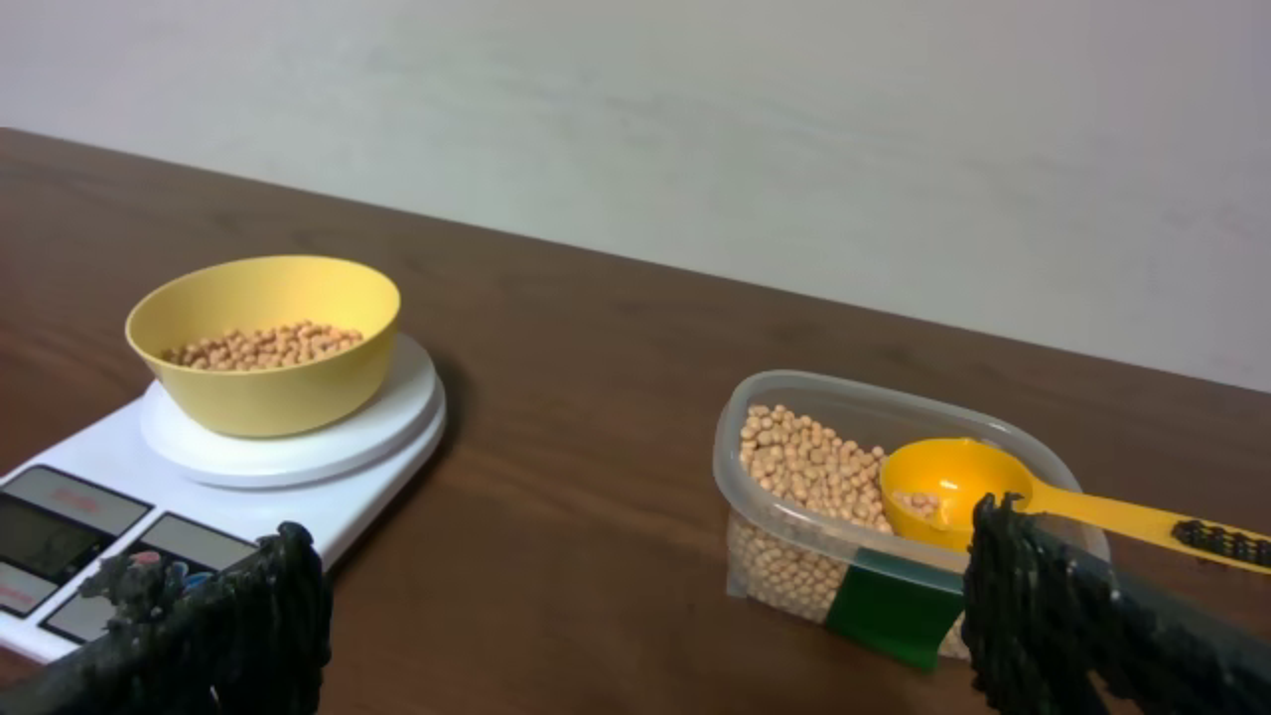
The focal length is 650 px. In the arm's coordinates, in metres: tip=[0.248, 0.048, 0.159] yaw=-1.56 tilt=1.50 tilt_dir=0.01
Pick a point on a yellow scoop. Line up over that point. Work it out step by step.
Yellow scoop: pixel (956, 469)
Where the gripper would land: below the image
Error right in the image ~ 0.172 m
Error up in the image ~ 0.186 m
Image right, in the arm's axes = (cos(yaw), sin(yaw)) = (cos(-1.56), sin(-1.56)) = (0.011, -1.000)
Image up, in the arm's axes = (-sin(yaw), cos(yaw)) = (1.000, 0.011)
Move = error right * image right + error up * image up = 0.172 * (0.011, -1.000) + 0.186 * (1.000, 0.011) = (0.188, -0.170) m
Target = tip + move = (0.248, 0.048) + (0.188, -0.170) = (0.436, -0.122) m
Length of the move = sqrt(0.188**2 + (-0.170)**2) = 0.253 m
Already lined up (within 0.02 m)? 0.253 >= 0.02, so no
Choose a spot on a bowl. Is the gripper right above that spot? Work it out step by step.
Bowl: pixel (259, 294)
Where the gripper would land: below the image
Error right in the image ~ -0.195 m
Error up in the image ~ 0.251 m
Image right, in the arm's axes = (cos(yaw), sin(yaw)) = (cos(-1.56), sin(-1.56)) = (0.011, -1.000)
Image up, in the arm's axes = (-sin(yaw), cos(yaw)) = (1.000, 0.011)
Move = error right * image right + error up * image up = -0.195 * (0.011, -1.000) + 0.251 * (1.000, 0.011) = (0.249, 0.198) m
Target = tip + move = (0.248, 0.048) + (0.249, 0.198) = (0.497, 0.246) m
Length of the move = sqrt(0.249**2 + 0.198**2) = 0.318 m
Lined up (within 0.02 m)? 0.318 >= 0.02, so no
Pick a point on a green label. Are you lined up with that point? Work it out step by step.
Green label: pixel (898, 598)
Where the gripper would land: below the image
Error right in the image ~ 0.121 m
Error up in the image ~ 0.115 m
Image right, in the arm's axes = (cos(yaw), sin(yaw)) = (cos(-1.56), sin(-1.56)) = (0.011, -1.000)
Image up, in the arm's axes = (-sin(yaw), cos(yaw)) = (1.000, 0.011)
Move = error right * image right + error up * image up = 0.121 * (0.011, -1.000) + 0.115 * (1.000, 0.011) = (0.116, -0.120) m
Target = tip + move = (0.248, 0.048) + (0.116, -0.120) = (0.364, -0.072) m
Length of the move = sqrt(0.116**2 + (-0.120)**2) = 0.167 m
Lined up (within 0.02 m)? 0.167 >= 0.02, so no
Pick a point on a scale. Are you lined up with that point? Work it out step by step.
Scale: pixel (151, 487)
Where the gripper would land: below the image
Error right in the image ~ -0.198 m
Error up in the image ~ 0.150 m
Image right, in the arm's axes = (cos(yaw), sin(yaw)) = (cos(-1.56), sin(-1.56)) = (0.011, -1.000)
Image up, in the arm's axes = (-sin(yaw), cos(yaw)) = (1.000, 0.011)
Move = error right * image right + error up * image up = -0.198 * (0.011, -1.000) + 0.150 * (1.000, 0.011) = (0.148, 0.200) m
Target = tip + move = (0.248, 0.048) + (0.148, 0.200) = (0.396, 0.248) m
Length of the move = sqrt(0.148**2 + 0.200**2) = 0.249 m
Lined up (within 0.02 m)? 0.249 >= 0.02, so no
